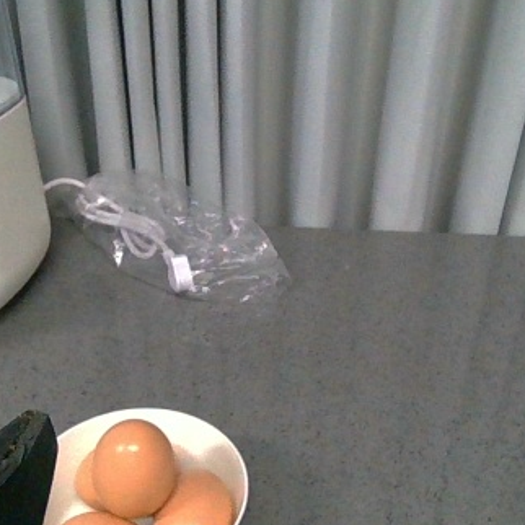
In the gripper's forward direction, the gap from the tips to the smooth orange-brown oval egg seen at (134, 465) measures 15.4 centimeters.
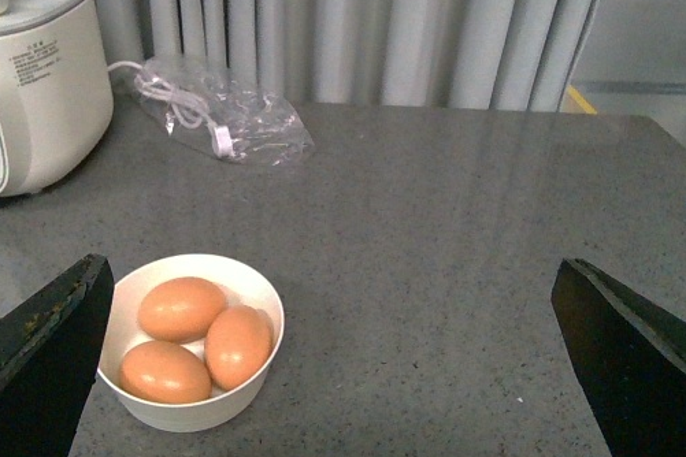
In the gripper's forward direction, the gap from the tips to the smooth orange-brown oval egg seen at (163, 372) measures 12.8 centimeters.
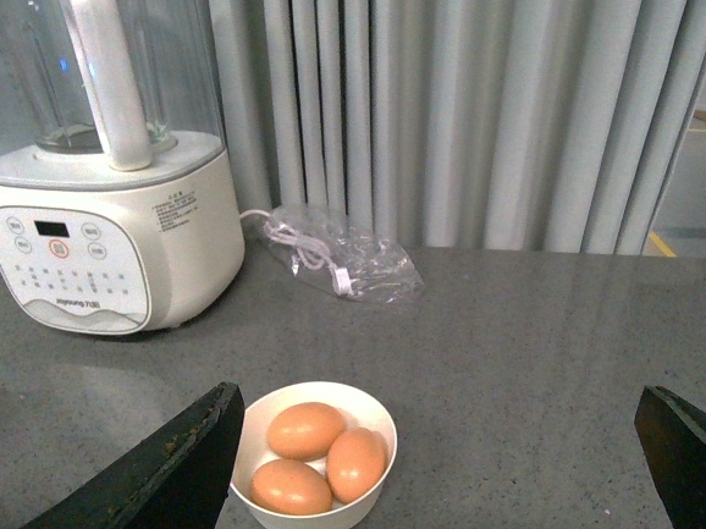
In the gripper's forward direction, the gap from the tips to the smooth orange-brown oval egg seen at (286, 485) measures 13.0 centimeters.
